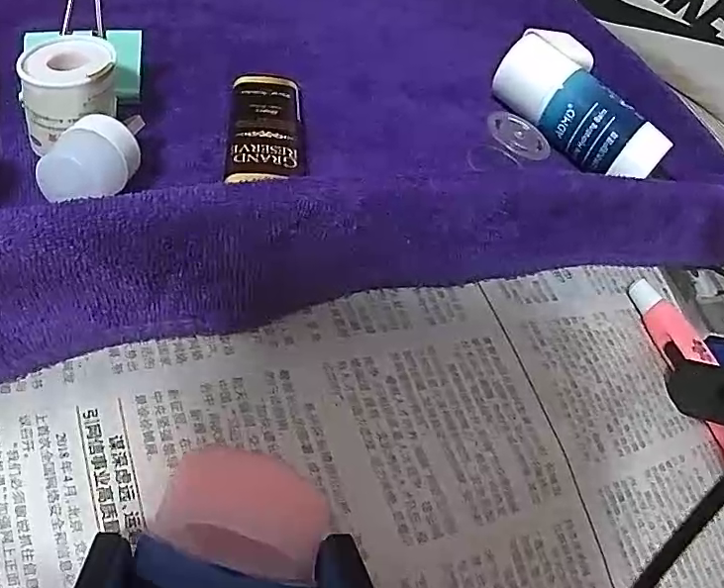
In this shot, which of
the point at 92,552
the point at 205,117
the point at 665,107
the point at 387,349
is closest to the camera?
the point at 92,552

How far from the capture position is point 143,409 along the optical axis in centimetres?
13.2

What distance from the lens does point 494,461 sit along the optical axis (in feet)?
0.502

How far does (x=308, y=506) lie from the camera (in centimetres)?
11.5

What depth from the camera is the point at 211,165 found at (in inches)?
7.15

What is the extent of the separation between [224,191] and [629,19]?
35.1cm

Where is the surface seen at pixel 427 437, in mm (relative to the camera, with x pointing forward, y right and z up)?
(152, 17, -36)

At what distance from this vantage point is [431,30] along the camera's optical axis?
0.291 meters

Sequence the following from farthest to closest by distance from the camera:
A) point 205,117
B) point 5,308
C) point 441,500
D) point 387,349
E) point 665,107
point 665,107
point 205,117
point 387,349
point 441,500
point 5,308

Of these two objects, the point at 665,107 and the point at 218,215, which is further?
the point at 665,107

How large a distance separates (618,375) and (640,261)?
0.058 m

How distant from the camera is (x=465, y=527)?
0.138 m

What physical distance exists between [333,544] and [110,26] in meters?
0.221

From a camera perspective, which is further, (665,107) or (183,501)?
(665,107)

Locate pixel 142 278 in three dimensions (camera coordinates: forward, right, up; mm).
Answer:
(130, -49, 4)

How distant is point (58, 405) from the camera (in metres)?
0.126

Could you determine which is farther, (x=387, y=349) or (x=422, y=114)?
(x=422, y=114)

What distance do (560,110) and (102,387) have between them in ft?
0.658

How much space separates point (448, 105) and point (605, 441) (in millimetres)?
145

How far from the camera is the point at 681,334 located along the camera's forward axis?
19.9 cm

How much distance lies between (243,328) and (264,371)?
0.043 ft

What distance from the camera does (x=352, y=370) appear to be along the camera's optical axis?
156mm

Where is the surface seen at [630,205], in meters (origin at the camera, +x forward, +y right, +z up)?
(0.191, 0.091, 0.032)
